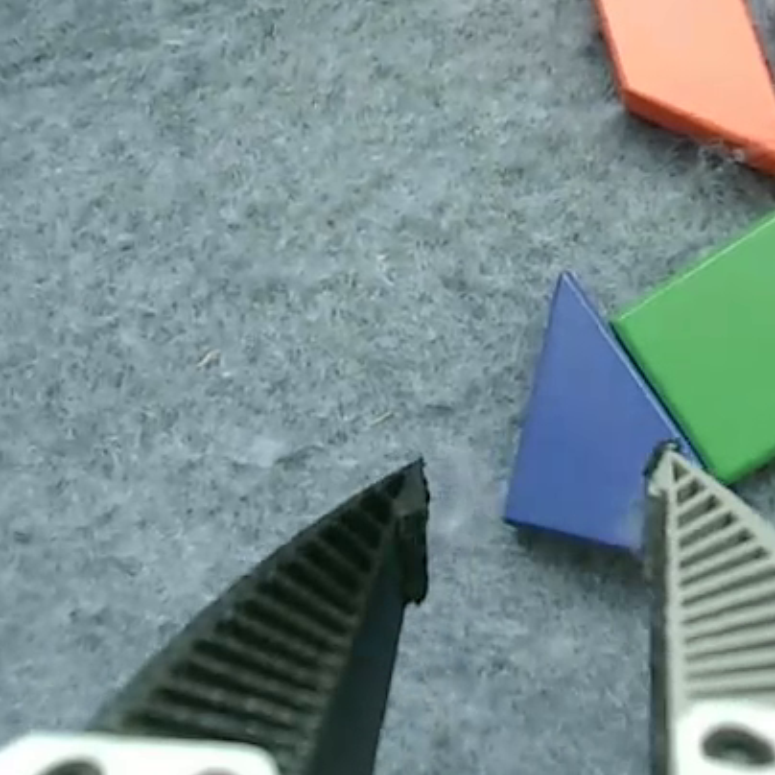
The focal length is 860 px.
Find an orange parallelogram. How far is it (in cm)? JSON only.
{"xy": [691, 68], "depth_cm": 15.7}
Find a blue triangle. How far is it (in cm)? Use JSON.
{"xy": [597, 422], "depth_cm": 14.9}
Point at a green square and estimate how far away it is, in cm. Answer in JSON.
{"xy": [754, 350], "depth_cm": 14.5}
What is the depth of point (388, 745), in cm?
15.8
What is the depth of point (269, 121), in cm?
18.8
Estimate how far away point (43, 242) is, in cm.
19.7
